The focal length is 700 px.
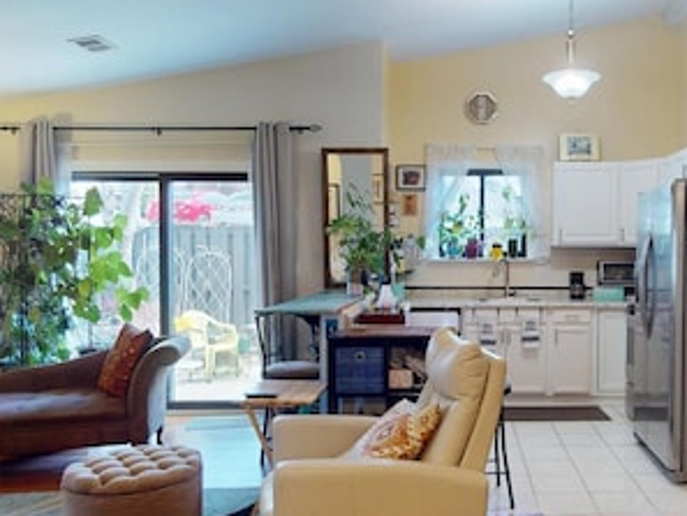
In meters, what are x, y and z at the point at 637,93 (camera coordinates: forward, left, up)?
(6.39, -2.83, 1.60)

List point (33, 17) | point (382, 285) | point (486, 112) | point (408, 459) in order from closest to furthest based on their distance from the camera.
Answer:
point (408, 459)
point (33, 17)
point (382, 285)
point (486, 112)

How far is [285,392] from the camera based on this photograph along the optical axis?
4.01m

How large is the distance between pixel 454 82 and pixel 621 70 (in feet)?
5.33

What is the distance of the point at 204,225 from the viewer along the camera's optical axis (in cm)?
647

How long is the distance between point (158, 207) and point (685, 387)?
4.61 metres

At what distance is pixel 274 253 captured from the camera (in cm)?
610

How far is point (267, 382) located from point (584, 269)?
3.47 meters

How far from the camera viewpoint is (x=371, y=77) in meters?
6.11

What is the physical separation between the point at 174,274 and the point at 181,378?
92 centimetres

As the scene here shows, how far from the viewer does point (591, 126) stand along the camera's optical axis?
6453 mm

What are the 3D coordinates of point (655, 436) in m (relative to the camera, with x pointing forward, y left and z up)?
(4.25, -2.01, -1.16)

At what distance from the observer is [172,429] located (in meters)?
5.93

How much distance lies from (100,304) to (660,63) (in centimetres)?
554

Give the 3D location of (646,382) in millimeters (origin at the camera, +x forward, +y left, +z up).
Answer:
(4423, -2026, -845)

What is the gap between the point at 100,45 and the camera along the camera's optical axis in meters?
5.26

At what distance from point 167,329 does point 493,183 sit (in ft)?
10.5

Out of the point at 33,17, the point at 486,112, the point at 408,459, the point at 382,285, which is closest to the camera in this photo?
the point at 408,459

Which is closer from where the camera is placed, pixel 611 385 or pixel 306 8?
pixel 306 8

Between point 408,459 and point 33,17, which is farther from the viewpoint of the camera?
point 33,17

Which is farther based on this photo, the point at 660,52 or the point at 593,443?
the point at 660,52

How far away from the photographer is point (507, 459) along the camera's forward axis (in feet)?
14.8

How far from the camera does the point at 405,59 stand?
22.0ft
